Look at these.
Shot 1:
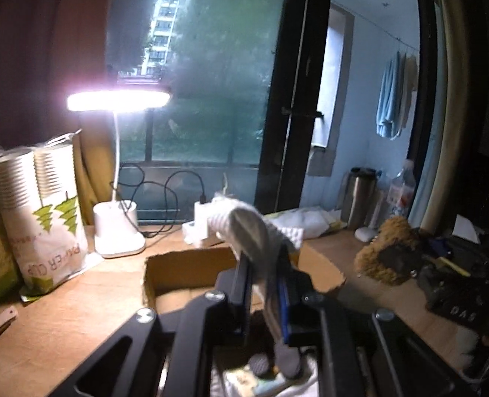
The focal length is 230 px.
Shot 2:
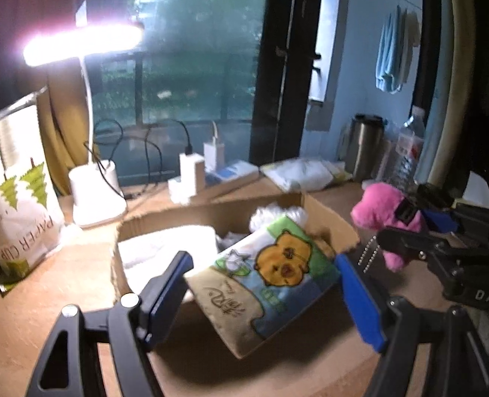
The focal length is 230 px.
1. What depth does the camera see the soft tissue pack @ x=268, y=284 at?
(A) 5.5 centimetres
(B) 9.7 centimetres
(B) 9.7 centimetres
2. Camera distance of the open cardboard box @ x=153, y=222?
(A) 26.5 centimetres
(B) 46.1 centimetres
(A) 26.5 centimetres
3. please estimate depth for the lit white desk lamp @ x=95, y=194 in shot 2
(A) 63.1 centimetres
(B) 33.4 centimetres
(B) 33.4 centimetres
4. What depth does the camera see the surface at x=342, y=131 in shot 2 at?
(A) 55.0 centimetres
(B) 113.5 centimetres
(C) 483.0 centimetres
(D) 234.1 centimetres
(D) 234.1 centimetres
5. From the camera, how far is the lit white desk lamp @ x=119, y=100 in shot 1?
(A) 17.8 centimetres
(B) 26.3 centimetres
(B) 26.3 centimetres
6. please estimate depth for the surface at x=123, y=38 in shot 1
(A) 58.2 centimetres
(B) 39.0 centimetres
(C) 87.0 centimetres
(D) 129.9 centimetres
(B) 39.0 centimetres
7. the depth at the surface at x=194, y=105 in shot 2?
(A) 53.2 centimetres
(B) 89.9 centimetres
(A) 53.2 centimetres
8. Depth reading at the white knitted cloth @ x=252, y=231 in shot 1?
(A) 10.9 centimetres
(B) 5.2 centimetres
(A) 10.9 centimetres
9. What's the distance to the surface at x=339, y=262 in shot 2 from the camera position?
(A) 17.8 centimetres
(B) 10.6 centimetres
(B) 10.6 centimetres
